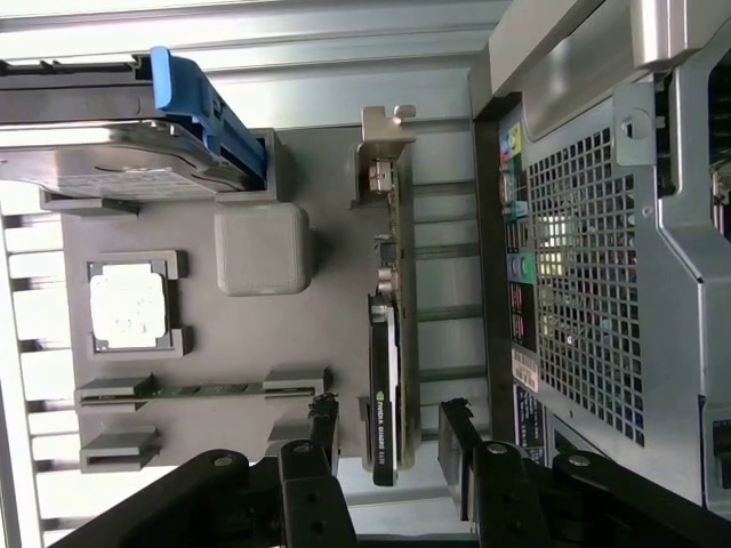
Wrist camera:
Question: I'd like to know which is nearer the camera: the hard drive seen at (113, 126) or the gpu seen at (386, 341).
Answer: the hard drive

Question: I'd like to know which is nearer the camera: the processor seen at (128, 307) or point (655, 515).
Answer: point (655, 515)

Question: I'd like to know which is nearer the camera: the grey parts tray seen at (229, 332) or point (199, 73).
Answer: point (199, 73)

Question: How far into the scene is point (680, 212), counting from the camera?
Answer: about 13.5 cm

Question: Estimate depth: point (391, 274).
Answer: about 21.0 cm

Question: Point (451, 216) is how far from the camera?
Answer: about 28.8 cm

